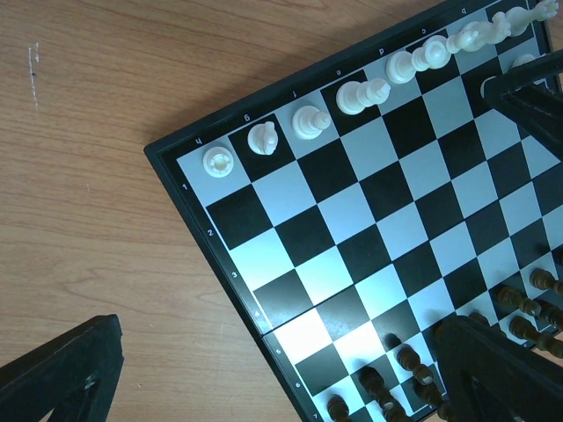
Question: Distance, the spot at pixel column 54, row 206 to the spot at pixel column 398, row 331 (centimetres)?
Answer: 24.6 cm.

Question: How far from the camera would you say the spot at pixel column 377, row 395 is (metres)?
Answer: 0.239 m.

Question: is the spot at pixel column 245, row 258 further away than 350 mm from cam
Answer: No.

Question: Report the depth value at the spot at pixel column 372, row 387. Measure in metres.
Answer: 0.246 m.

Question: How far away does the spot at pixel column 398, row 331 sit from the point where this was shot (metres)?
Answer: 0.253 m.

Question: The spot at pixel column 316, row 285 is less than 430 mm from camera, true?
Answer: Yes.

